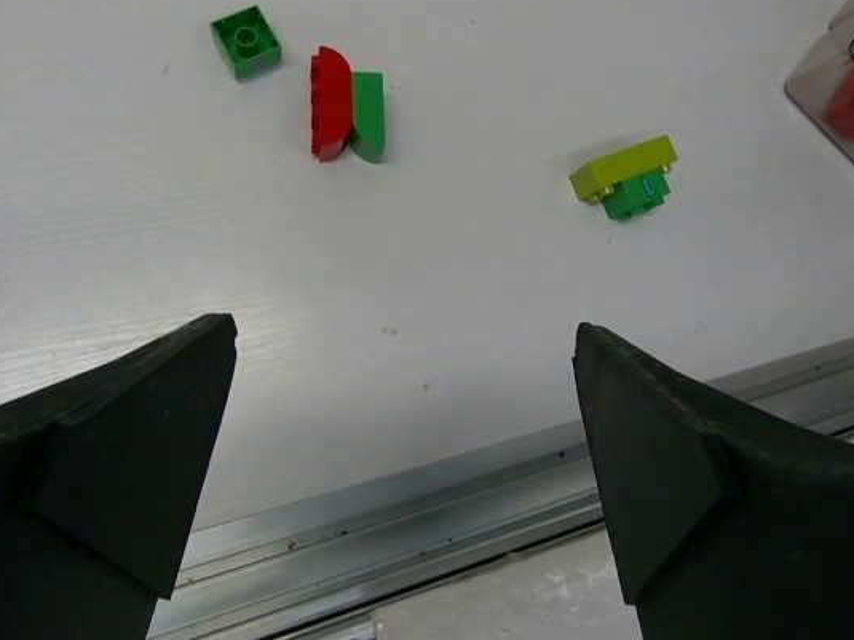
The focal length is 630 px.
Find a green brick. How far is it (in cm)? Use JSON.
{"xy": [243, 34], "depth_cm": 37.9}
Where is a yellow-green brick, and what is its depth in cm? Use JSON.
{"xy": [655, 154], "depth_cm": 41.3}
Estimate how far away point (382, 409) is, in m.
0.376
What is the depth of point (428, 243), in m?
0.400
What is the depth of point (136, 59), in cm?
37.9
